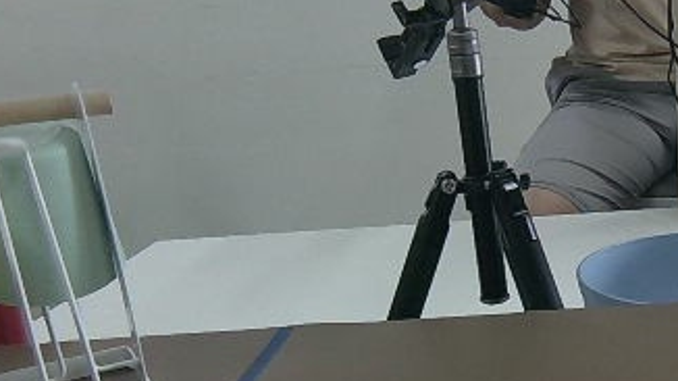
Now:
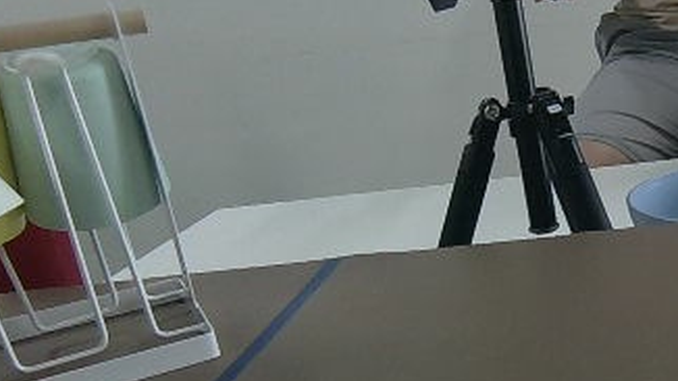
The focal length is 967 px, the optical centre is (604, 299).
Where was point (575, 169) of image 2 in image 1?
[527, 245]
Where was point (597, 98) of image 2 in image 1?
[547, 144]
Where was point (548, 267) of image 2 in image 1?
[499, 350]
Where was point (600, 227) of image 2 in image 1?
[550, 303]
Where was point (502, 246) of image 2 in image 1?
[453, 323]
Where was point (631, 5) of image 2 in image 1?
[582, 51]
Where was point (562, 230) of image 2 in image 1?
[513, 302]
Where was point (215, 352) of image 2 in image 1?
out of view
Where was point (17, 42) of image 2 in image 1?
out of view
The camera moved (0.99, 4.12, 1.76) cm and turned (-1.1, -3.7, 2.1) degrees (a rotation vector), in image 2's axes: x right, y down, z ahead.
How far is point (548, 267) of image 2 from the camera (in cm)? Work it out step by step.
Same point in image 1: (499, 350)
Lens distortion: small
Corrected for the turn = (499, 350) rotated by (1.1, 3.7, -2.1) degrees = (563, 334)
Disparity in y = 334 − 267 = 67 px
Pixels from centre = 334 − 299 = 35 px
Depth = (focal length × move down − pixels from centre × move ahead) / disparity = (967 × 4.12 − 35 × 1.76) / 67 = (3984.04 − 61.6) / 67 = 3922.44 / 67 = 58.5 cm
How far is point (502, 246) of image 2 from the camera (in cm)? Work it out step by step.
Same point in image 1: (453, 323)
Lens distortion: small
Corrected for the turn = (453, 323) rotated by (1.1, 3.7, -2.1) degrees = (517, 309)
Disparity in y = 309 − 246 = 63 px
Pixels from centre = 309 − 299 = 10 px
Depth = (focal length × move down − pixels from centre × move ahead) / disparity = (967 × 4.12 − 10 × 1.76) / 63 = (3984.04 − 17.6) / 63 = 3966.44 / 63 = 63.0 cm
